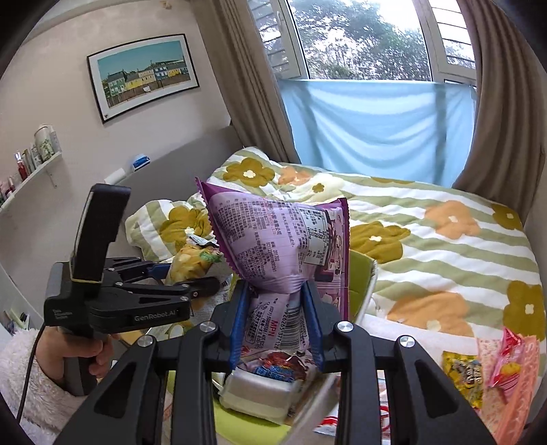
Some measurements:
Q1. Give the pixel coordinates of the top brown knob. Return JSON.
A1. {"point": null}

